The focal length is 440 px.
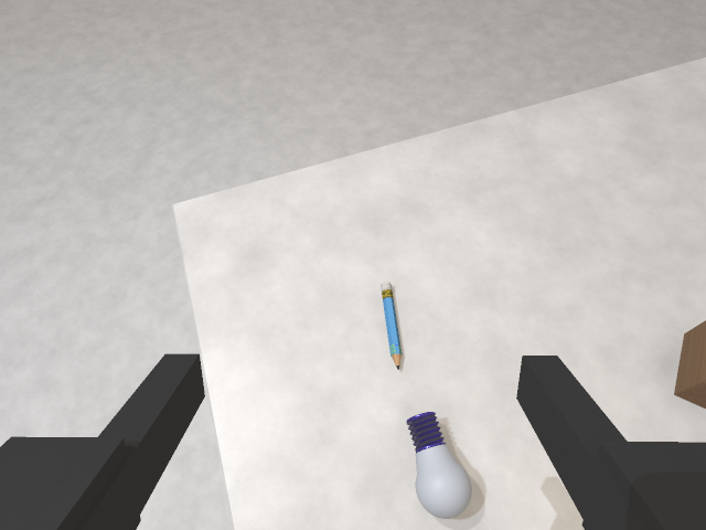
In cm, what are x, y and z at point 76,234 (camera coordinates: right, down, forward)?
(-84.9, -9.3, 135.4)

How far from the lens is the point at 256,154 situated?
1.520m

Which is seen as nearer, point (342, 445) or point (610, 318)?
point (342, 445)

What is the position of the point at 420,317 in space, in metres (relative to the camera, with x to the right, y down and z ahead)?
(0.066, 0.051, 0.431)

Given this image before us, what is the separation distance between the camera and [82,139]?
157.4 cm

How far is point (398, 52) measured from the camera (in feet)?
5.929

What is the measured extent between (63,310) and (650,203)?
135.9 centimetres

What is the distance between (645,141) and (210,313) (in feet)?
1.828

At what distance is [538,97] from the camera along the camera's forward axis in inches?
64.72

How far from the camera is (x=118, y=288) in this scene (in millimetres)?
1252

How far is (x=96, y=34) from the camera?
191.7cm

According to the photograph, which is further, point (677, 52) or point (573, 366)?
point (677, 52)

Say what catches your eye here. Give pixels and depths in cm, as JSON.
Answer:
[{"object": "pencil", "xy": [391, 322], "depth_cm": 41.8}, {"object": "bulb", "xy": [438, 470], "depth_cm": 32.4}]

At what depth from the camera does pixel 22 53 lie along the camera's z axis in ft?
6.085

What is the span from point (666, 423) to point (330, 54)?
1782 millimetres

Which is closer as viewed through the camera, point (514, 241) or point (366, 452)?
point (366, 452)

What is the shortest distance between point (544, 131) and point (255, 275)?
404mm

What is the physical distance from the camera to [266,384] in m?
0.400
